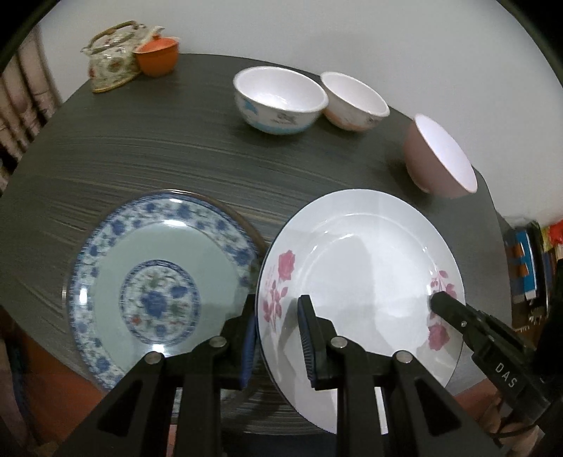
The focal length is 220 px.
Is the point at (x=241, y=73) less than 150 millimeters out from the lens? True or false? false
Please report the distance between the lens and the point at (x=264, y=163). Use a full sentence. The scene depth at the point at (x=264, y=163) is 236 millimeters.
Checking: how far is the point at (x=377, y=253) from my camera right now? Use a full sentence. The camera sees the point at (x=377, y=253) at a depth of 152 millimeters.
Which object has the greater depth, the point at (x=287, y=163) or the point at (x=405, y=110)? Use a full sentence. Of the point at (x=287, y=163) and the point at (x=405, y=110), the one farther from the camera is the point at (x=405, y=110).
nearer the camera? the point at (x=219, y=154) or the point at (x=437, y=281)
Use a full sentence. In this photo, of the point at (x=219, y=154) and the point at (x=437, y=281), the one closer to the camera is the point at (x=437, y=281).
